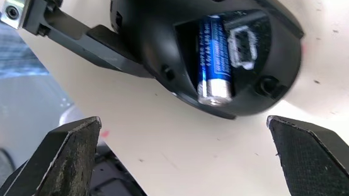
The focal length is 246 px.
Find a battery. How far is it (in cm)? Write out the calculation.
Position in the image: (212, 60)
Endpoints: (211, 15), (215, 106)
Size in pixels = √((215 − 211)² + (106 − 15)²) = 91 px
Real size ≈ 4.1 cm
Depth = focal length × real size ÷ size in pixels = 246 × 4.1 ÷ 91 = 11.1 cm
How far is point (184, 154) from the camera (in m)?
0.150
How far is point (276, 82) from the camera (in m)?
0.104
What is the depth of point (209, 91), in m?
0.112
